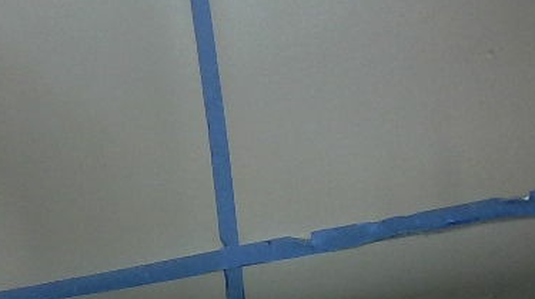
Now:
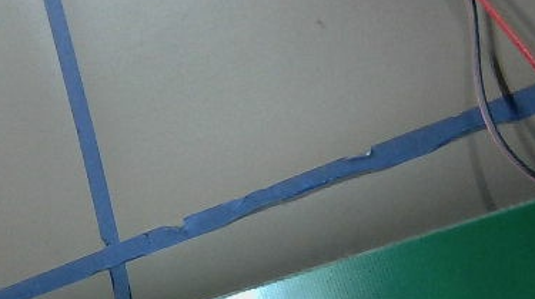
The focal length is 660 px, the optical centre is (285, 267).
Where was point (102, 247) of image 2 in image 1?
[219, 247]
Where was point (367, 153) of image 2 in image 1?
[525, 197]
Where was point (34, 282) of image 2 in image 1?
[143, 271]
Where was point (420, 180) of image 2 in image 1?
out of view
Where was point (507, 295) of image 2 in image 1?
out of view
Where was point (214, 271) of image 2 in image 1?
[338, 291]
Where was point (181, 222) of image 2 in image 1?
[308, 236]
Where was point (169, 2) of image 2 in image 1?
[325, 6]
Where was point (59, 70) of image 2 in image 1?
[196, 59]
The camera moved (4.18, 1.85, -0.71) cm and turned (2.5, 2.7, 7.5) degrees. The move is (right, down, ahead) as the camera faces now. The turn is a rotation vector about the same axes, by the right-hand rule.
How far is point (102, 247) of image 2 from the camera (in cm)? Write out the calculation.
Same point in image 1: (219, 247)
Lens distortion: small
Without the rotation = (219, 247) rotated by (-2.5, -2.7, -7.5) degrees = (187, 287)
Shift in x = 187 - 102 = 85 px
Pixels from centre = 187 - 285 = -98 px
Depth = (focal length * move right - pixels from centre * move ahead) / shift = (660 * 4.18 - (-98) * (-0.71)) / 85 = (2758.8 - 69.58) / 85 = 2689.22 / 85 = 31.6 cm
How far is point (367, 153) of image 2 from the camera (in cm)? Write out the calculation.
Same point in image 1: (525, 197)
Lens distortion: small
Without the rotation = (525, 197) rotated by (-2.5, -2.7, -7.5) degrees = (480, 199)
Shift in x = 480 - 367 = 113 px
Pixels from centre = 480 - 285 = 195 px
Depth = (focal length * move right - pixels from centre * move ahead) / shift = (660 * 4.18 - 195 * (-0.71)) / 113 = (2758.8 - (-138.45)) / 113 = 2897.25 / 113 = 25.6 cm
